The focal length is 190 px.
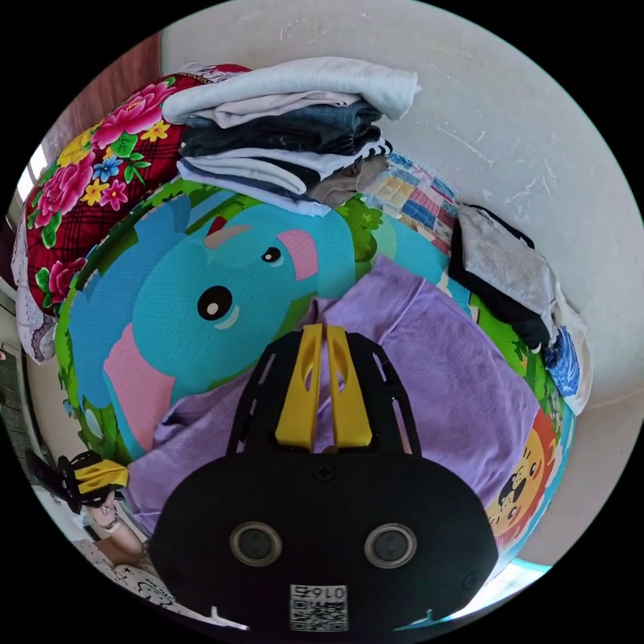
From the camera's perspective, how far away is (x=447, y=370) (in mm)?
189

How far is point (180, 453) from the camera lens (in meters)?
0.13

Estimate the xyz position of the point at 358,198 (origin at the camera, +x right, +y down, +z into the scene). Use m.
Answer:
(0.062, -0.235, 0.297)

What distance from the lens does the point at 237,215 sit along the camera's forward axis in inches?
10.00

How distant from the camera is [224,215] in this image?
252mm

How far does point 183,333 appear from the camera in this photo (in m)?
0.19

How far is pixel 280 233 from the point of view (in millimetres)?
249

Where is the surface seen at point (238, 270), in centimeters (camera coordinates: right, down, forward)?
(-11.1, -7.3, 22.4)

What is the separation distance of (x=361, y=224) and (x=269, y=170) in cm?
16.0

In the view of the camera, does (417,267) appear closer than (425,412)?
No

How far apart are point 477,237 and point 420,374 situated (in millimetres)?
299

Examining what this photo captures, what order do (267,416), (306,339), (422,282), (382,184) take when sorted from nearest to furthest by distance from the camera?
(267,416) < (306,339) < (422,282) < (382,184)

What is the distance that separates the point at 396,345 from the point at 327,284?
110 mm

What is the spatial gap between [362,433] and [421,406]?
15.4 centimetres

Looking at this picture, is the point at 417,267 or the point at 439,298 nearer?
the point at 439,298

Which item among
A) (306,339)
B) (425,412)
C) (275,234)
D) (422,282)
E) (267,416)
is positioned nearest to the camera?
(267,416)

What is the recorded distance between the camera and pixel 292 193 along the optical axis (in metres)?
0.24

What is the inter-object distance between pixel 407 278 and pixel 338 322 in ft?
0.34

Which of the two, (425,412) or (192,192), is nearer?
(425,412)

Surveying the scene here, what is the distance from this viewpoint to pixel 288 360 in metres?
0.09

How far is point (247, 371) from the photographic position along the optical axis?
0.607 feet

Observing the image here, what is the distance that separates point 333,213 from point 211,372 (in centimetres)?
28.5

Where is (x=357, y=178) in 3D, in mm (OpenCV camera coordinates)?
(55, -249, 259)
